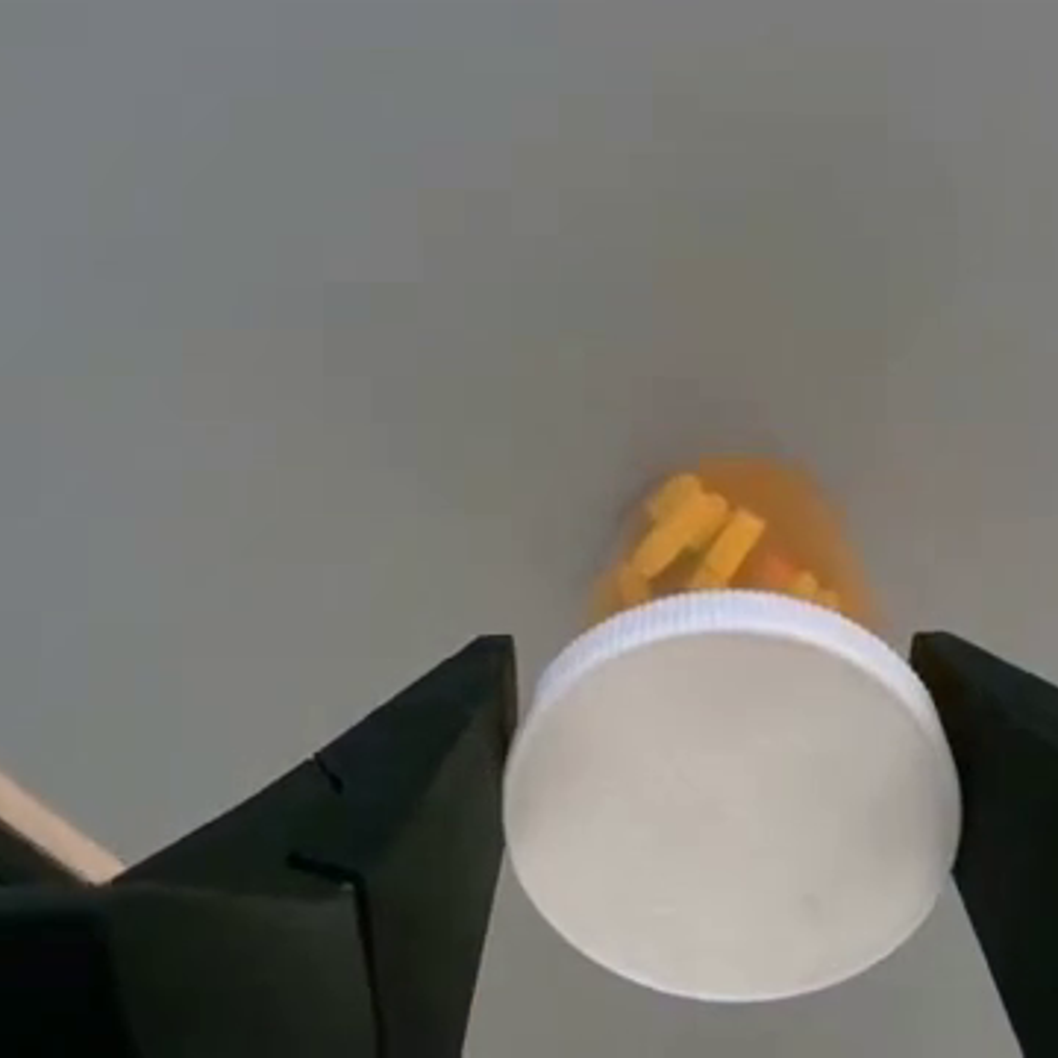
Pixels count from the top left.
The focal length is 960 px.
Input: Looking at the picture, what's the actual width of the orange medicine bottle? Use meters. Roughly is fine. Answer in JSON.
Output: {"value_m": 0.04}
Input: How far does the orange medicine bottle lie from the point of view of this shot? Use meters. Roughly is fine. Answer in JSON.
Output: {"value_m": 0.09}
